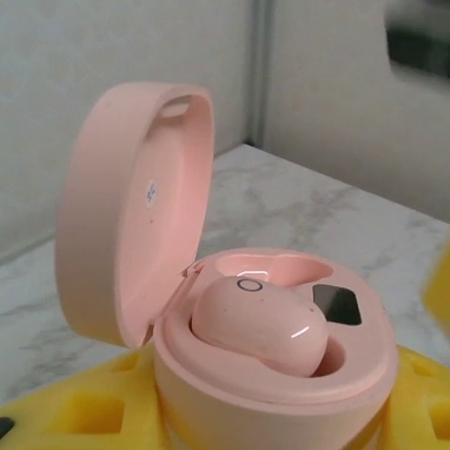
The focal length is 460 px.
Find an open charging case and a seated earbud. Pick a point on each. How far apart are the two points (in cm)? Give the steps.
Open charging case: at (273, 404), depth ≈ 5.8 cm
Seated earbud: at (256, 325), depth ≈ 6.6 cm
Difference across the image ≈ 0.9 cm
Depth difference = 6.6 - 5.8 = 0.8 cm
Total distance = √(difference across the image² + depth difference²) = √(0.9² + 0.8²) = 1.2 cm
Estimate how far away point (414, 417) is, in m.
0.063
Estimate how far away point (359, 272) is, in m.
0.583
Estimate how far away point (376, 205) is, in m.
0.718
